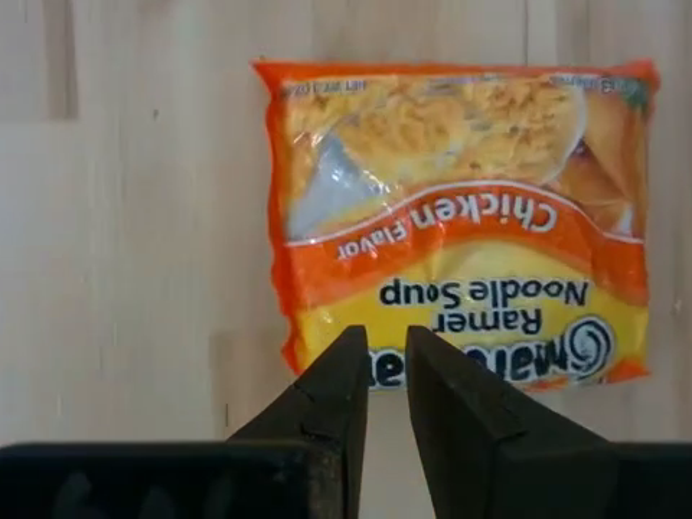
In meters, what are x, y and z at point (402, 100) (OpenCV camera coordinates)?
(0.018, -0.050, 0.148)

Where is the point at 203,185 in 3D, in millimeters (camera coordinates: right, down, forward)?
(-51, -27, 169)

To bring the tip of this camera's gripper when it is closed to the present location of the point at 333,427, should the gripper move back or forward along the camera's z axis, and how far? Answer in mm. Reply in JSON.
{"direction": "back", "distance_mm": 48}

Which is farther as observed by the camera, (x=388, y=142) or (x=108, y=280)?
(x=108, y=280)

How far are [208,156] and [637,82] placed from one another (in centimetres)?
14.9

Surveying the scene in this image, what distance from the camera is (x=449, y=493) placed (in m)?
0.08

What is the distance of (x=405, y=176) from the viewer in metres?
0.14

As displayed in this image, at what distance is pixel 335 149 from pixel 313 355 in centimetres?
6.5

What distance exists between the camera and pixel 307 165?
14.9cm

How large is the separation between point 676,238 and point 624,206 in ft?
0.14

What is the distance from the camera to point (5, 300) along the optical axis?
0.553ft

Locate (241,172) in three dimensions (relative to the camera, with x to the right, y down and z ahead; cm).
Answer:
(-3.8, -3.1, 16.9)

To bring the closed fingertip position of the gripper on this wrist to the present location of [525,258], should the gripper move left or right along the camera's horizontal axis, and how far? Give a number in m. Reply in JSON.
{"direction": "right", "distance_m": 0.045}

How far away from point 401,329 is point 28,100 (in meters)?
0.15

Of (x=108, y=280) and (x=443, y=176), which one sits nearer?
(x=443, y=176)

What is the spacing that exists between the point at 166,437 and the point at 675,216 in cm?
20.6

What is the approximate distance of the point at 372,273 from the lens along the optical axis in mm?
143

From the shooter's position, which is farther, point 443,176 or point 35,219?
point 35,219

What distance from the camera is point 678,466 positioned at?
1.38 inches

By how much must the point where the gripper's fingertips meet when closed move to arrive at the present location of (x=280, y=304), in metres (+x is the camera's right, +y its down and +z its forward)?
(-0.031, -0.005, 0.042)

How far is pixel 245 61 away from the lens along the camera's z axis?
0.17 metres

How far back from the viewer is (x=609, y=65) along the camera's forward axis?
16.9cm

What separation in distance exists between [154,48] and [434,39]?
0.10 metres

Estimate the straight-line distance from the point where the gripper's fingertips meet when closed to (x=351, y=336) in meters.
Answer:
0.01

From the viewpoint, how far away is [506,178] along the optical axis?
0.14 m
